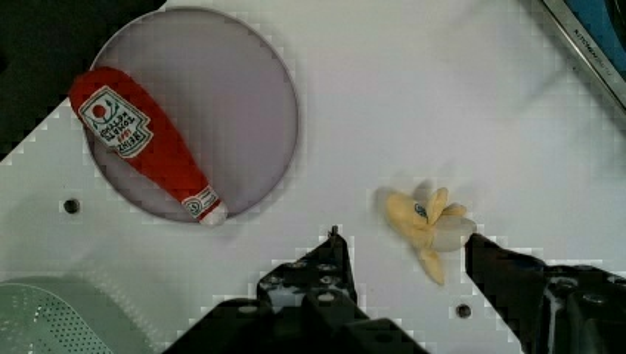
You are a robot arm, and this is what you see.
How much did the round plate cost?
I can't tell what the plate cost from the photo.
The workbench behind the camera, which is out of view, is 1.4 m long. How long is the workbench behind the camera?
The workbench behind the camera is 1.4 m long.
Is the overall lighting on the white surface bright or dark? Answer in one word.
Bright
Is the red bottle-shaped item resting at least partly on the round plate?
Yes, the red bottle-shaped item is lying on the round plate.
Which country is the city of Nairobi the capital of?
Kenya
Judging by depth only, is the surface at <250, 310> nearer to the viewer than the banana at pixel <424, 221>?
yes
